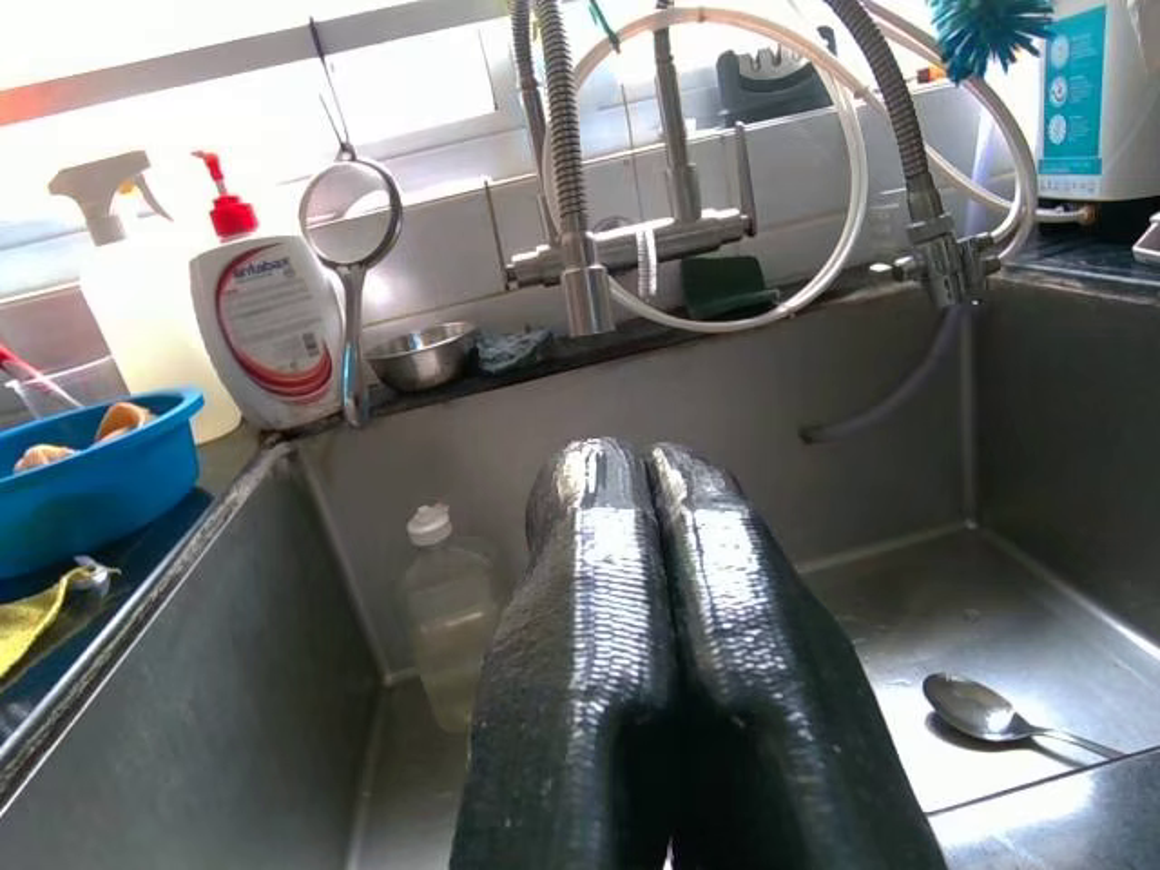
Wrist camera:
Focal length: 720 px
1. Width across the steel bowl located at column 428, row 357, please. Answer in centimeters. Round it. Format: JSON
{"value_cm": 7}
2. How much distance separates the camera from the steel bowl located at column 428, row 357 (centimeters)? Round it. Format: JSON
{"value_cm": 52}
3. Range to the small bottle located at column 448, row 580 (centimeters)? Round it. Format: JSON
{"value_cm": 49}
